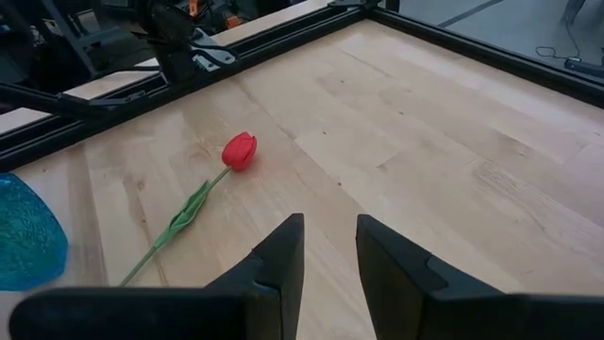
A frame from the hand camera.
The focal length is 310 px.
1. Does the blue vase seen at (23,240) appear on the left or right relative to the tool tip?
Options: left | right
left
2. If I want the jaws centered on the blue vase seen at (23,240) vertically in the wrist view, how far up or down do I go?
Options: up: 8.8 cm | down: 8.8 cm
down: 8.8 cm
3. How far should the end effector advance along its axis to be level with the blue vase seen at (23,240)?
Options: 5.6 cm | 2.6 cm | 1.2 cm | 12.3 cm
12.3 cm
